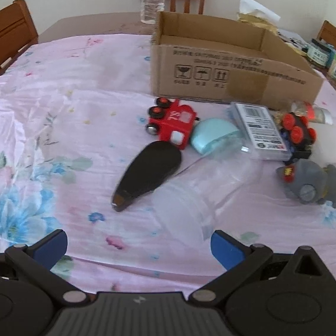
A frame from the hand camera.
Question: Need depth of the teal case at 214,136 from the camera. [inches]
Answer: about 8.6 inches

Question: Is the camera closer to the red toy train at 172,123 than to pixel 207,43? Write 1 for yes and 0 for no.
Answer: 1

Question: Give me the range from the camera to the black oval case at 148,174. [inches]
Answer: about 7.5 inches

